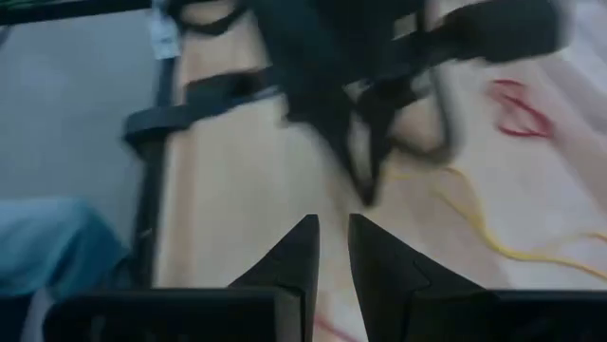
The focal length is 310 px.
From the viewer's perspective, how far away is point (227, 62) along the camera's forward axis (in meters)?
0.329

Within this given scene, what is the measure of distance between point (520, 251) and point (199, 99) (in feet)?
0.747

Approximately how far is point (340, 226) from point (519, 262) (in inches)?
4.76

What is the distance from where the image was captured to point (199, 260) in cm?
21.3

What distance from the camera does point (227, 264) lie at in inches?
8.32

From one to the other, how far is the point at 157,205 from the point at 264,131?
4.15 inches

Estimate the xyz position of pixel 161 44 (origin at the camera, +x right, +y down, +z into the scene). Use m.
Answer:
(-0.156, -0.140, 0.333)

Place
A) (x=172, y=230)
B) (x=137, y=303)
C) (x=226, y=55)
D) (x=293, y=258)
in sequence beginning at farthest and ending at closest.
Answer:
(x=226, y=55), (x=172, y=230), (x=293, y=258), (x=137, y=303)

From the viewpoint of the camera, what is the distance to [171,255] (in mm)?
216

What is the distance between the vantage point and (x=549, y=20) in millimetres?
122

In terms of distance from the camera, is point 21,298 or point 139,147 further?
point 139,147

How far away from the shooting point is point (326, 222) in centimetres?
22.5

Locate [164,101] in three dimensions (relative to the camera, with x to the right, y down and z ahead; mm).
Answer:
(-137, -70, 299)

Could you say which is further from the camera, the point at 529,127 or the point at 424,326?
the point at 529,127

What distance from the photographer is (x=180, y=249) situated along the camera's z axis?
0.715 feet

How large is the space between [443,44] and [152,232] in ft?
0.724

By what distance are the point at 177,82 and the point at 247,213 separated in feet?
0.562

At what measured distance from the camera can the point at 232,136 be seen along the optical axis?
27.2cm

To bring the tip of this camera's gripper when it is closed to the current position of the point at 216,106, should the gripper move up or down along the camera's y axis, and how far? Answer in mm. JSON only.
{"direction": "up", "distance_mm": 54}

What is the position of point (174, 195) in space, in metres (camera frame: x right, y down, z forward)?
(-0.103, 0.017, 0.242)

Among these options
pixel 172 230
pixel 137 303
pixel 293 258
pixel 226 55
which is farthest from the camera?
pixel 226 55

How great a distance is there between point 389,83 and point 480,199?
13.6cm

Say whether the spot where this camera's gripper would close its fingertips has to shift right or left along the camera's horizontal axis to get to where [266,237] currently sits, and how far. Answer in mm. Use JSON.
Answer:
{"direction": "left", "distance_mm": 39}

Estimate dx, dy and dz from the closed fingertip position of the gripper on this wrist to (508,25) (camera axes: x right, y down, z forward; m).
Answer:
(0.072, -0.079, 0.015)

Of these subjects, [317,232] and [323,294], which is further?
[323,294]

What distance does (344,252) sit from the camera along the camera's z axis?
0.699 feet

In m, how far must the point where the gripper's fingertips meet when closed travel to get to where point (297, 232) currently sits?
0.024
